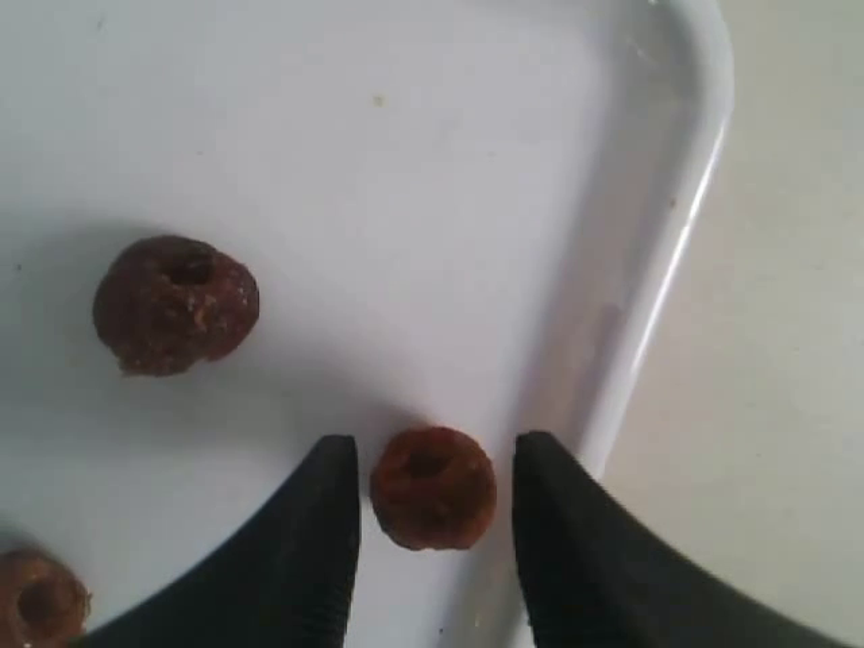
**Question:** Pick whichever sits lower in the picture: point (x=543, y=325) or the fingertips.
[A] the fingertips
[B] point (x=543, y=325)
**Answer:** A

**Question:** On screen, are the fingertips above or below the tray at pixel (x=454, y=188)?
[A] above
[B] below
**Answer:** B

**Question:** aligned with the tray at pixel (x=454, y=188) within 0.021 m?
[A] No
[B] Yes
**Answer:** A

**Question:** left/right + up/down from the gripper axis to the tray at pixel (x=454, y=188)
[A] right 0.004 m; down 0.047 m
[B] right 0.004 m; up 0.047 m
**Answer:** B

